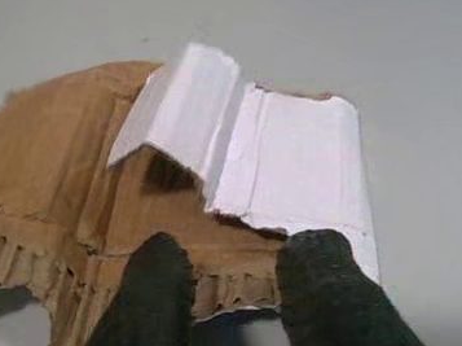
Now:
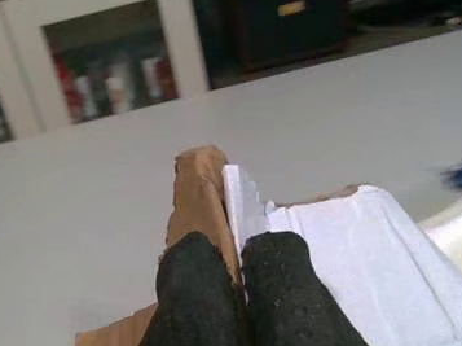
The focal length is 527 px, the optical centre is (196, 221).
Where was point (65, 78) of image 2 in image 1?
out of view
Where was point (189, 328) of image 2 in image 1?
on the gripper
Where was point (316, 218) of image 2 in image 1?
moved
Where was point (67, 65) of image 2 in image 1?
out of view
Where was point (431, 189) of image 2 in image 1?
out of view
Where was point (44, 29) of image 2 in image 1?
out of view
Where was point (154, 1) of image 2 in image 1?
out of view
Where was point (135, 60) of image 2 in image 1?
out of view
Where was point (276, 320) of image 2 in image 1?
on the gripper
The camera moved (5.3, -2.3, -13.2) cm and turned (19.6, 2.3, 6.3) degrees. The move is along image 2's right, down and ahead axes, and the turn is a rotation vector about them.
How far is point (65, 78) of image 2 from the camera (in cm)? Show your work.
In image 1: out of view, so can't triangulate
Estimated depth ~ 104.1 cm
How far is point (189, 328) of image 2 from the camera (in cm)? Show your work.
In image 1: it moves with the camera, so can't triangulate
Estimated depth ~ 6.8 cm
